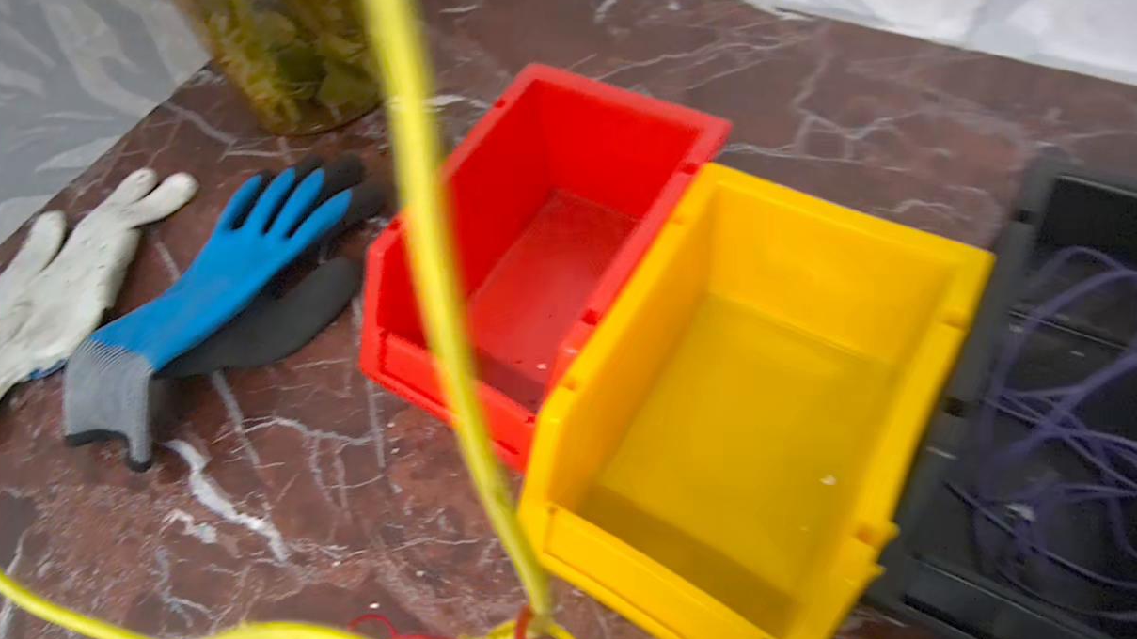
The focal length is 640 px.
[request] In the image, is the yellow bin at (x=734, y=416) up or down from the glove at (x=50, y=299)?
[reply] Down.
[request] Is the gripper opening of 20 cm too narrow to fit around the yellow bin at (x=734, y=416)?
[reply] Nope.
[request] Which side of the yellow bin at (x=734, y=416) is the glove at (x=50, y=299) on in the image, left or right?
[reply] Left.
